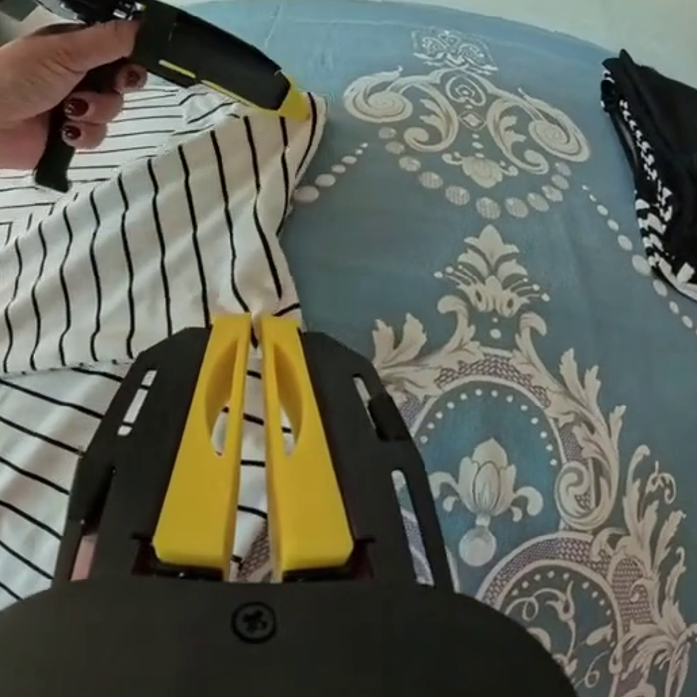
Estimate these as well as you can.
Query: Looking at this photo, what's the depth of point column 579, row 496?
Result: About 0.195 m.
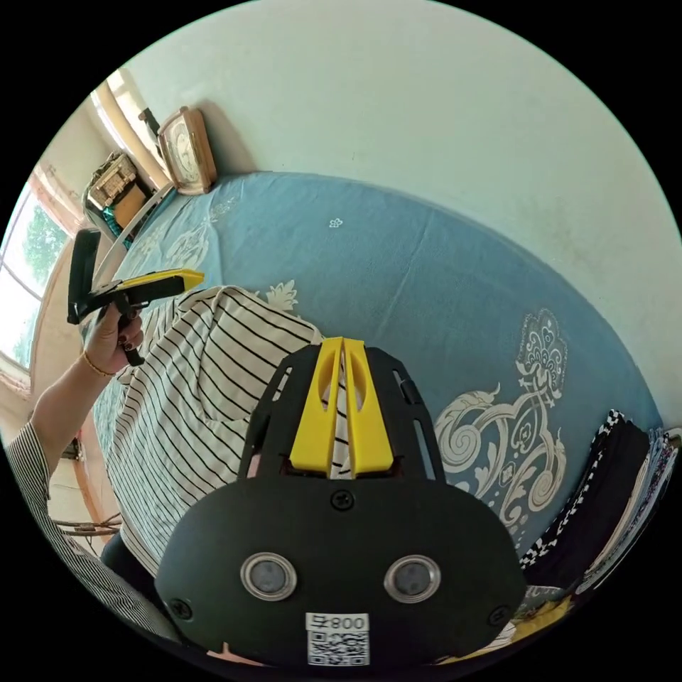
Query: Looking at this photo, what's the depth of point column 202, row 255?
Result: About 0.381 m.
